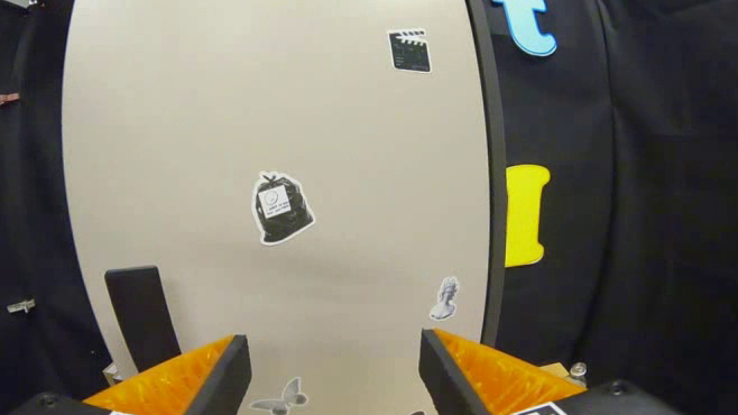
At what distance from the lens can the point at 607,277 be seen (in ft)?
2.991

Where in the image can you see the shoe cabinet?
[491, 146]

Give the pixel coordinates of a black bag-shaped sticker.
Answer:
(282, 208)

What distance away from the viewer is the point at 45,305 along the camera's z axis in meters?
0.646

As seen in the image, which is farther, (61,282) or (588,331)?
(588,331)

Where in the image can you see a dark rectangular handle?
(141, 317)

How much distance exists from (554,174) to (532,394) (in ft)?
3.010

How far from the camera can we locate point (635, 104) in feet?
2.554

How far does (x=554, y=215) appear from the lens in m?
0.899

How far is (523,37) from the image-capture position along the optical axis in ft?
2.677

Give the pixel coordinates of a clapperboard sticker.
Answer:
[409, 51]

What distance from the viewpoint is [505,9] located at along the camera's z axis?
0.802m

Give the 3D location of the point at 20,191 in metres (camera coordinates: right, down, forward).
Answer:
(-0.875, -0.027, 0.617)

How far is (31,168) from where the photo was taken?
2.102 feet

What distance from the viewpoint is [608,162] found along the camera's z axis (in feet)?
2.893

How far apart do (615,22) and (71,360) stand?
74.71 inches

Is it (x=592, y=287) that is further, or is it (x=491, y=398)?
(x=592, y=287)

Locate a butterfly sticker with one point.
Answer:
(286,400)

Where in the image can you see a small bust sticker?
(444,298)

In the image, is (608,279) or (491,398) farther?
(608,279)

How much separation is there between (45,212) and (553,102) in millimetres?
1353

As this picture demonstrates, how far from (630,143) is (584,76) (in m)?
0.247

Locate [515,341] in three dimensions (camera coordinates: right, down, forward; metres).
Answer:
(0.437, 0.455, 0.959)
